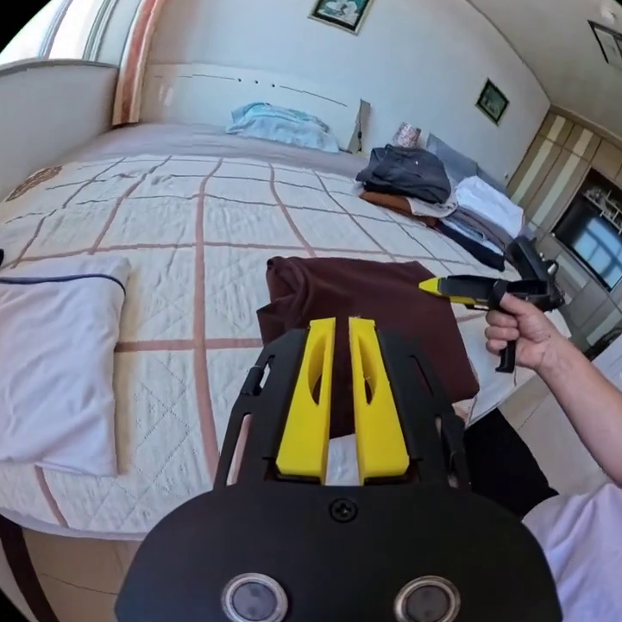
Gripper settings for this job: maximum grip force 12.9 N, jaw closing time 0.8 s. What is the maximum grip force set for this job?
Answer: 12.9 N
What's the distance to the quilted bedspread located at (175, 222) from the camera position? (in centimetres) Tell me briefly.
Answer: Its depth is about 43.1 cm.
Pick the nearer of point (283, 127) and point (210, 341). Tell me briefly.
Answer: Should be point (210, 341).
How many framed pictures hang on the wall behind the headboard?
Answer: There are two framed pictures on that wall.
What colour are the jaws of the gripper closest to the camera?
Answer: Yellow
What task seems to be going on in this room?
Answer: Someone is folding and stacking clothes on a bed using hand-held grippers.
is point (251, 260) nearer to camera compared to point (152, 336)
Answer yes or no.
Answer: no
